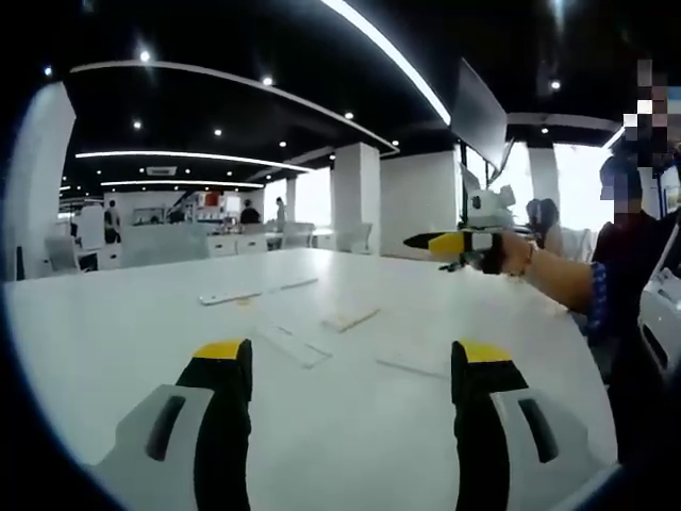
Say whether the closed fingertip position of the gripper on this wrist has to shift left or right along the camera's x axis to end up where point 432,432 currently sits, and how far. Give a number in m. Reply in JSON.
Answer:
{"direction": "right", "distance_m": 0.065}

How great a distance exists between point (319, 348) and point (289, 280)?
0.387 m

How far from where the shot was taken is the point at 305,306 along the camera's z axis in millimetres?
431

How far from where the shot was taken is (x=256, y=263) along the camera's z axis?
90.5 cm

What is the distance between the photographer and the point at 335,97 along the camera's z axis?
285.1 cm

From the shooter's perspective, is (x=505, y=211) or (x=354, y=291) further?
(x=354, y=291)

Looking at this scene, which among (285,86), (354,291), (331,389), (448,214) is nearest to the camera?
(331,389)

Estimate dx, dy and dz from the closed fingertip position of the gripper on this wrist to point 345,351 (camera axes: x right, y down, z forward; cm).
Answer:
(-0.2, 6.9, 13.5)

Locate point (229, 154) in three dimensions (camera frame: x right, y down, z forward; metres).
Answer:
(-2.795, -2.316, 4.346)

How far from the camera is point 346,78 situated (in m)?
2.384

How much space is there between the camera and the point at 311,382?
0.642 ft

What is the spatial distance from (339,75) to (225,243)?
8.776 feet

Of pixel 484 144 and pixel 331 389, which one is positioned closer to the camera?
pixel 331 389

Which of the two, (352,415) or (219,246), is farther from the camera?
(219,246)

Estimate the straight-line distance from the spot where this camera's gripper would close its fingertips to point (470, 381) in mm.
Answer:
75

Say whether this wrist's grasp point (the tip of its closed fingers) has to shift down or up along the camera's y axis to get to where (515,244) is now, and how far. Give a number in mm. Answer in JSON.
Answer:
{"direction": "up", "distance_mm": 68}

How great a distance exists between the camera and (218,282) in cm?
58.1

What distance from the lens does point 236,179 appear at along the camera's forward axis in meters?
5.511

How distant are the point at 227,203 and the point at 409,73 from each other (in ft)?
17.863

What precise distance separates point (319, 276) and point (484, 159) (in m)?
0.986

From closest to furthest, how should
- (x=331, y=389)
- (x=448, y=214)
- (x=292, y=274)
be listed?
(x=331, y=389), (x=292, y=274), (x=448, y=214)

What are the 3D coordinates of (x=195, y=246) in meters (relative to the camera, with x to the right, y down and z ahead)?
(-0.829, -0.043, 1.008)

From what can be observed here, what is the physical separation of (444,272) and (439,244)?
0.502 meters

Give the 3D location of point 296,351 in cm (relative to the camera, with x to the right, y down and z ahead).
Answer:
(-6.6, 12.1, 25.6)

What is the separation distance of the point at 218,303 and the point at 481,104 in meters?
1.268

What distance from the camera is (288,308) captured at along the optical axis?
1.370 ft

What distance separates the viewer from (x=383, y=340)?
0.290 metres
